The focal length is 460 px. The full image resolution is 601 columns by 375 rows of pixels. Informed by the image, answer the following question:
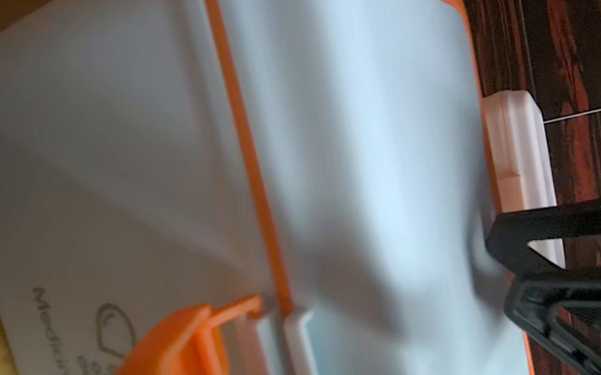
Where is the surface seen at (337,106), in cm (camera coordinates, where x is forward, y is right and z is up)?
(10.3, 0.9, 1.7)

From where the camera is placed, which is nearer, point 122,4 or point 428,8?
point 122,4

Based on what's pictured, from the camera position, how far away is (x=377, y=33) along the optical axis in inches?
4.37

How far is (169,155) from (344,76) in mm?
49

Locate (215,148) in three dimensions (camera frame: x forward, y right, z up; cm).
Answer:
(11.3, -1.9, 0.8)

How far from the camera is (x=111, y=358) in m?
0.151

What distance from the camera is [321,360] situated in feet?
0.362

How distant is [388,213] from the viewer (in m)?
0.106

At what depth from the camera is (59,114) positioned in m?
0.140

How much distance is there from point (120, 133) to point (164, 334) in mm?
66

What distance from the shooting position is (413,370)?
10.7 centimetres

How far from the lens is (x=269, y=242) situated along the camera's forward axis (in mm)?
111

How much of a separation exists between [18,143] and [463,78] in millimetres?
153

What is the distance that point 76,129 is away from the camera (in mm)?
137

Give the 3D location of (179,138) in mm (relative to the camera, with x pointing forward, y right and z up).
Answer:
(119, -28, 11)

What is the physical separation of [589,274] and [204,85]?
138 millimetres

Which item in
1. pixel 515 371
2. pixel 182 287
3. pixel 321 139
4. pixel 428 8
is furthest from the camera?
pixel 515 371

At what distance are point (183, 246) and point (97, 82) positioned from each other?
46 mm

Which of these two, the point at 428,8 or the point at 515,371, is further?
the point at 515,371

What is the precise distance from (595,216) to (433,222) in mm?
87

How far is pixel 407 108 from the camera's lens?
0.400 feet

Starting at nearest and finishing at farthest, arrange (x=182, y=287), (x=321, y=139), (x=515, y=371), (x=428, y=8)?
(x=321, y=139), (x=182, y=287), (x=428, y=8), (x=515, y=371)

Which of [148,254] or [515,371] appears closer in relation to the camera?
[148,254]
